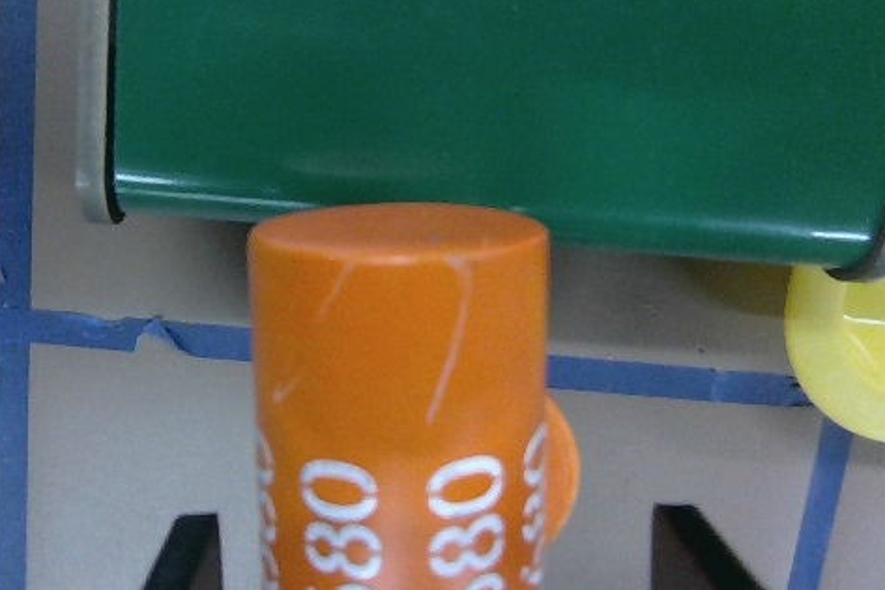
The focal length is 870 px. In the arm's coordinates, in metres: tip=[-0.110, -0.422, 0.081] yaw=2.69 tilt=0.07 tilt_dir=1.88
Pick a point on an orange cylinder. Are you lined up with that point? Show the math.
Orange cylinder: pixel (416, 459)
Where the gripper would land: (432, 544)
Offset right in the image ≈ -0.006 m
Offset up in the image ≈ 0.033 m
Image right, in the arm's axes = (cos(yaw), sin(yaw)) = (cos(2.69), sin(2.69)) = (-0.900, 0.436)
Image up, in the arm's axes = (-sin(yaw), cos(yaw)) = (-0.436, -0.900)
Move = offset right × image right + offset up × image up = -0.006 × (-0.900, 0.436) + 0.033 × (-0.436, -0.900) = (-0.009, -0.032) m
Goal = tip + move = (-0.110, -0.422) + (-0.009, -0.032) = (-0.119, -0.454) m
Length of the move = √((-0.009)² + (-0.032)²) = 0.033 m
Lined up (within 0.02 m)? 0.033 ≥ 0.02, so no
